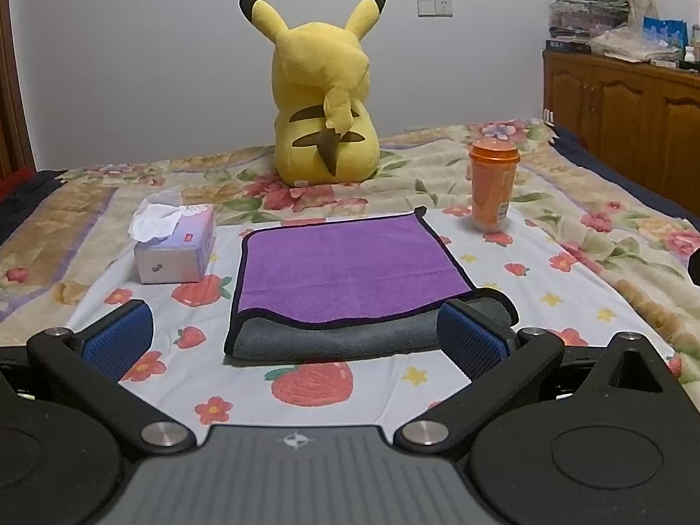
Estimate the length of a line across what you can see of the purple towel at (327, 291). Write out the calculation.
Actual size: about 29.9 cm
Edges: (232, 304), (464, 273)
Size in pixels = sqrt((464 - 232)^2 + (304 - 273)^2) = 234 px
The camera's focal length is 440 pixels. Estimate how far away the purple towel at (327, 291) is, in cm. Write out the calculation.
Depth = focal length * actual size / size in pixels = 440 * 29.9 / 234 = 56.2 cm
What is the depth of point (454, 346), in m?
0.125
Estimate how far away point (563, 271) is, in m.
0.524
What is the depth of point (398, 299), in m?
0.509
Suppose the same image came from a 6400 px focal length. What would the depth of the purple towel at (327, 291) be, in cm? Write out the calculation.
Depth = focal length * actual size / size in pixels = 6400 * 29.9 / 234 = 817.8 cm
